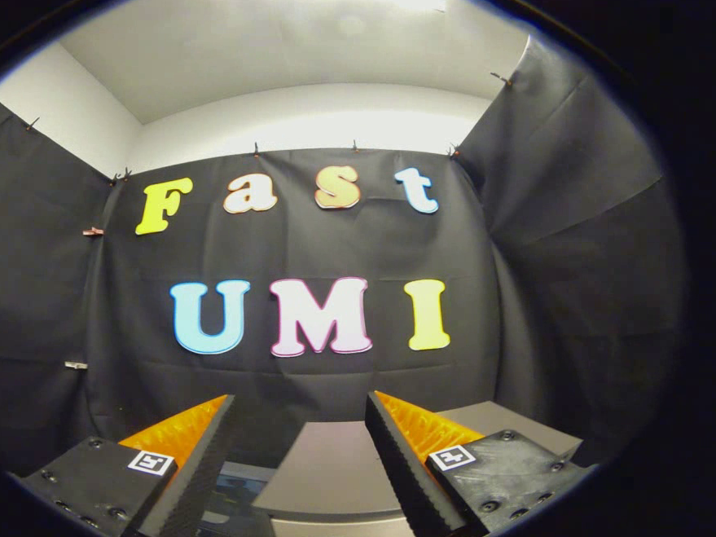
distance from pixel [120, 305] to pixel [274, 407] (cm) = 83
pixel [120, 305] distance from viewpoint (cm) = 80
measured depth of pixel [274, 407] (cm) = 78
pixel [465, 266] → pixel [351, 134] length (cm) = 111
lens-to-pixel [96, 328] distance (cm) = 72
